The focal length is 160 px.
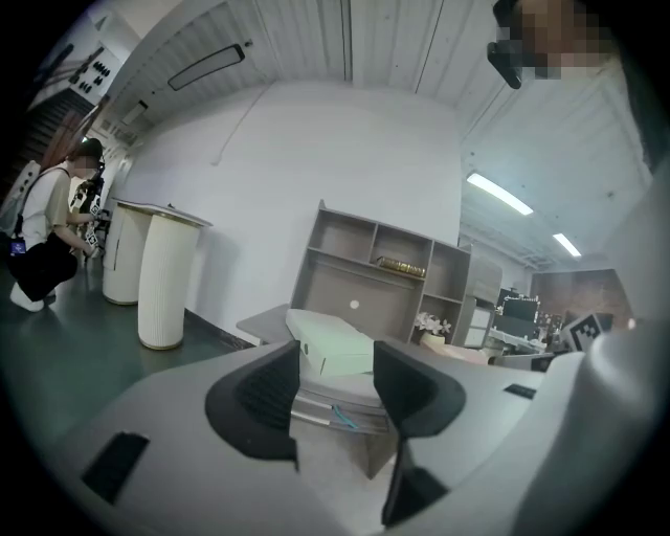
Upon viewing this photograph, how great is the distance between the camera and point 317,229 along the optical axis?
0.833 meters

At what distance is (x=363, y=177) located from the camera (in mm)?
927

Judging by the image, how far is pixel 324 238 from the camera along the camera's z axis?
0.905 metres

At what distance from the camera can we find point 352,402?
0.718 m

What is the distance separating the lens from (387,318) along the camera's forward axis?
85.4 cm

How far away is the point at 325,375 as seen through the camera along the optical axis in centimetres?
32.1

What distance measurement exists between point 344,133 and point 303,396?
1724 millimetres

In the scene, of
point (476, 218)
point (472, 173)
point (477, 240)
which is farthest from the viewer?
point (477, 240)

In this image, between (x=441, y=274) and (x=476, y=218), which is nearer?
(x=441, y=274)

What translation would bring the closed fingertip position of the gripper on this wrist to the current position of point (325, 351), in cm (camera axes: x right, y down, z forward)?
(-3.7, 14.9, 23.4)

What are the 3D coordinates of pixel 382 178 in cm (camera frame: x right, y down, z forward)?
(28.9, -55.8, 92.0)

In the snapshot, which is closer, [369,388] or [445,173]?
[369,388]

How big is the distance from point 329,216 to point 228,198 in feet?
2.622

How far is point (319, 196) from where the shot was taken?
93.2 centimetres

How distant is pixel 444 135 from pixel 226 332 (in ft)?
7.407

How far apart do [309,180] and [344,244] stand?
488 mm

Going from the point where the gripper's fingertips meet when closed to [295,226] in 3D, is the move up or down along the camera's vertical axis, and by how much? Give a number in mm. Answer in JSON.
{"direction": "up", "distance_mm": 288}

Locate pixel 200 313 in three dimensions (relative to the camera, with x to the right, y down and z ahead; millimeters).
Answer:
(-1009, 357, 923)

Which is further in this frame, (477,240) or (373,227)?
(477,240)

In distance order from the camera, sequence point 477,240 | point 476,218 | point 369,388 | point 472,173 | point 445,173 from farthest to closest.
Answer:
point 477,240 > point 476,218 > point 472,173 > point 445,173 > point 369,388

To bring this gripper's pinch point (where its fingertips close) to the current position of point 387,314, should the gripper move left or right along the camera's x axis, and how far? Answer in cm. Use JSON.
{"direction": "right", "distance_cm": 27.9}

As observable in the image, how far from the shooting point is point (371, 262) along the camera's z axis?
0.865 metres

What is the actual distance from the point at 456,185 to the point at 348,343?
122.9cm

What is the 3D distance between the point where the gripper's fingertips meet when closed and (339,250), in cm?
79.6

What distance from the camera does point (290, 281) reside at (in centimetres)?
90.3

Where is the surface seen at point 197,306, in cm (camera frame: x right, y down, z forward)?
(-104.1, 30.5, 92.8)

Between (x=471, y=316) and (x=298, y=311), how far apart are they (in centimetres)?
114.0
